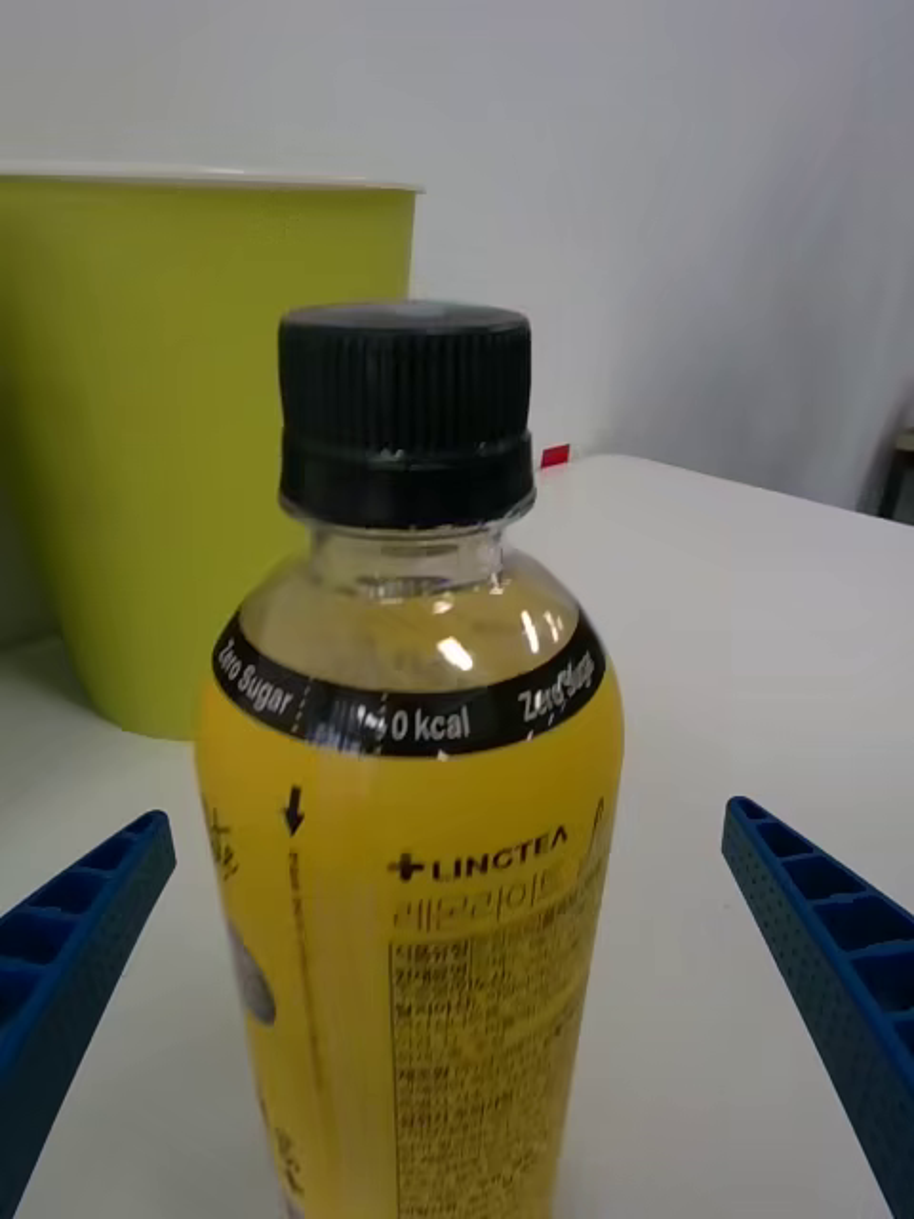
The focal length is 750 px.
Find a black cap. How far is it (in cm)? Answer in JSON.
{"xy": [389, 412], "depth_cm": 7.8}
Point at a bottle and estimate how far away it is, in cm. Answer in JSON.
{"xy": [410, 776], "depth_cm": 8.4}
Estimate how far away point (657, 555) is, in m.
0.536
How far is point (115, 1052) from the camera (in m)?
0.213
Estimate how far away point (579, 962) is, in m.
0.112
